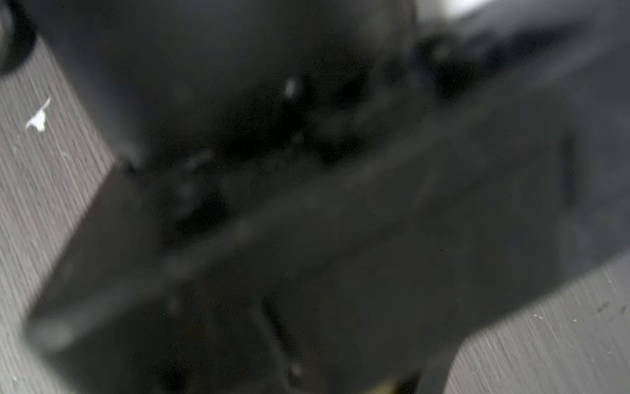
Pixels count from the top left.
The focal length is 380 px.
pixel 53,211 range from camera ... 19 cm
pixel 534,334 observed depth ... 32 cm
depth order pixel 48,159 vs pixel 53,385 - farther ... pixel 48,159
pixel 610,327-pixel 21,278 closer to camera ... pixel 21,278
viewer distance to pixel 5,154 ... 19 cm
